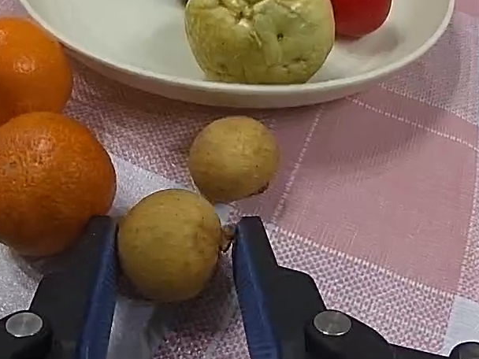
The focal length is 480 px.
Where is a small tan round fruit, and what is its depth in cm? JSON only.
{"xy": [168, 245], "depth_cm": 10.5}
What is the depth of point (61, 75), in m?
0.14
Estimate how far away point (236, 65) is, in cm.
13.8
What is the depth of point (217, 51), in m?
0.14
